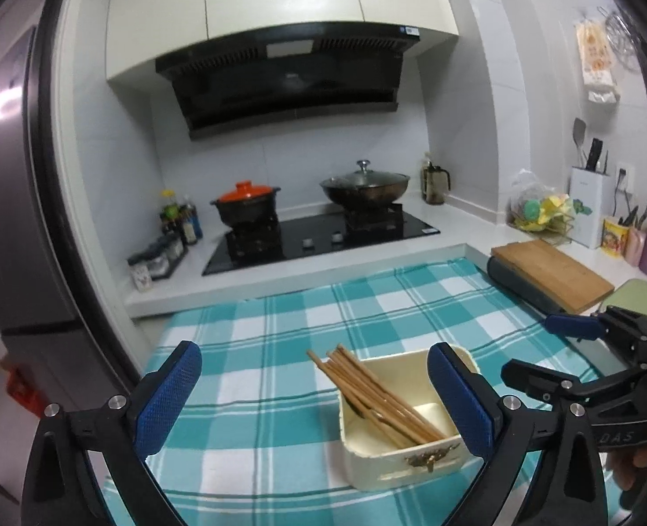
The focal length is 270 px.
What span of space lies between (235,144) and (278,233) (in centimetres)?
47.3

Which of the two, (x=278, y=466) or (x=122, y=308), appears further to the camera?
(x=122, y=308)

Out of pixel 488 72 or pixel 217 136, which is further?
pixel 217 136

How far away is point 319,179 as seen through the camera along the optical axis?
116.5cm

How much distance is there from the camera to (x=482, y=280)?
0.636 metres

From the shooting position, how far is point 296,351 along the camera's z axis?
1.637 ft

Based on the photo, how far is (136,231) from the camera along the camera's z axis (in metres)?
0.762

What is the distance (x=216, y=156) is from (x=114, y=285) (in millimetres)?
699

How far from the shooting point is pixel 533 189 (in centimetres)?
68.0

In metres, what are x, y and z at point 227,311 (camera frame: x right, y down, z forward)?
(-0.242, 0.122, 0.649)

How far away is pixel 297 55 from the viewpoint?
29.84 inches

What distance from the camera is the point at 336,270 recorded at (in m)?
0.693

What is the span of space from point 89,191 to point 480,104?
125.9cm

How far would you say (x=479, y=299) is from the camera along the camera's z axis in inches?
21.97

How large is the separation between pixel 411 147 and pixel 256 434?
125.6 centimetres

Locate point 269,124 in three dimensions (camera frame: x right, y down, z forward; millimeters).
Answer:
(-225, -588, 1032)

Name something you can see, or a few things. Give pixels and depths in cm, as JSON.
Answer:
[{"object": "teal checked cloth", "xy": [271, 327], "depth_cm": 57.6}, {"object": "brass clasp", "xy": [432, 459], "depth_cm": 19.3}]

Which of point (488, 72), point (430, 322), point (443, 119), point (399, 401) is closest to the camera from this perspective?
point (399, 401)
